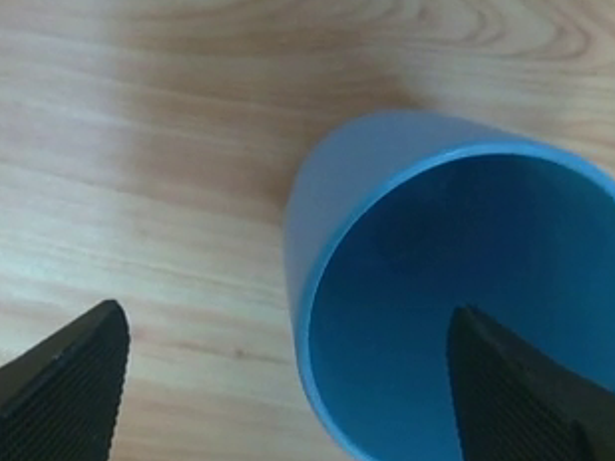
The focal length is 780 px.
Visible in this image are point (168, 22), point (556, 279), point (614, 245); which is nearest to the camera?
point (614, 245)

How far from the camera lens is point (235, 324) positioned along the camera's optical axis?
26.5 centimetres

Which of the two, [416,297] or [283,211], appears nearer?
[416,297]

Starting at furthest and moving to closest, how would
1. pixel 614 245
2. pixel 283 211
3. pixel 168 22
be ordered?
pixel 283 211 > pixel 168 22 > pixel 614 245

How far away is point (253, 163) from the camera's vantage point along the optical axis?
0.816ft

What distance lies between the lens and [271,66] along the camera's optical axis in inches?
9.44

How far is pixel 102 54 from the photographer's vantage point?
0.232m

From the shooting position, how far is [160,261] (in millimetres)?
255

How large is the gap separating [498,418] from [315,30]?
15.4 centimetres

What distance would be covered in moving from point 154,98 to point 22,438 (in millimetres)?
160

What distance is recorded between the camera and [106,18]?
22.9 centimetres

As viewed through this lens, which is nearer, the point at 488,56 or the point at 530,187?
the point at 530,187

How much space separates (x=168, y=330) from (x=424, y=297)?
8.8cm

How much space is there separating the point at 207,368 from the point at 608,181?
160mm

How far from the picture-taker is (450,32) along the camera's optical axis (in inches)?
9.60

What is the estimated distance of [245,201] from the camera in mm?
252

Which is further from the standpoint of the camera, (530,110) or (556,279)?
(530,110)

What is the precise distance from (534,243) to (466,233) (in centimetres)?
3.5

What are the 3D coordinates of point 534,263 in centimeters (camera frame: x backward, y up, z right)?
(-20.3, -0.8, 5.9)

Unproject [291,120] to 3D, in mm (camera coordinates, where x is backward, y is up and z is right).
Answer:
(-246, 35, -5)

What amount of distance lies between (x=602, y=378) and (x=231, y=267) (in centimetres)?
12.8

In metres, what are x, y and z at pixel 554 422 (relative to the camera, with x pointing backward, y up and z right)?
(-0.092, -0.023, 0.029)

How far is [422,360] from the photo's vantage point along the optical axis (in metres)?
0.204
